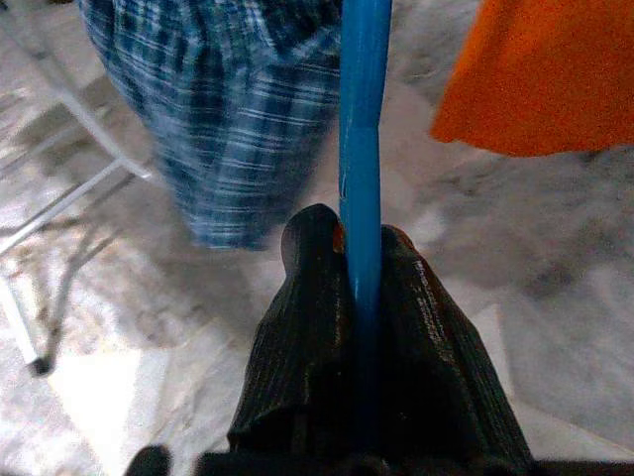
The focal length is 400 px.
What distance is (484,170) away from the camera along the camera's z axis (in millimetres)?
903

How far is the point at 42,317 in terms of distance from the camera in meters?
0.834

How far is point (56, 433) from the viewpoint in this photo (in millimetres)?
715

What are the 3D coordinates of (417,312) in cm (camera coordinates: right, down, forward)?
(1.6, 1.3, 6.3)

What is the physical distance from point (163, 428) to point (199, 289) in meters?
0.260

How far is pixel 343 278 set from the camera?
0.226 feet

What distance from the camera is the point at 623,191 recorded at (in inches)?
33.36

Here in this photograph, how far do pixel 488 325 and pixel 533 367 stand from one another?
3.73 inches

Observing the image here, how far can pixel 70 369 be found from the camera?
30.37 inches

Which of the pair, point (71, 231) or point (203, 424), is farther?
point (71, 231)

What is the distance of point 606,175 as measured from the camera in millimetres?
868

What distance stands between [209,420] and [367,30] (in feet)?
2.429

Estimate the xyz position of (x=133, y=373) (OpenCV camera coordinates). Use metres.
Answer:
(-0.343, 0.262, 0.751)

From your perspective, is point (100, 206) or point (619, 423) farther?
point (100, 206)

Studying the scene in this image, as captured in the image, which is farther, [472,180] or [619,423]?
[472,180]

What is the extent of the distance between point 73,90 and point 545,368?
1.022 metres

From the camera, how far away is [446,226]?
0.846m

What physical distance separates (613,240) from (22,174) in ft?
4.630

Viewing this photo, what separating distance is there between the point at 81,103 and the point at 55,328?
0.461 meters

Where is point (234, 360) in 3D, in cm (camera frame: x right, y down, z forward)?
(-15.1, 23.3, 73.8)

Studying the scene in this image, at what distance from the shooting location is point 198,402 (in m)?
0.709
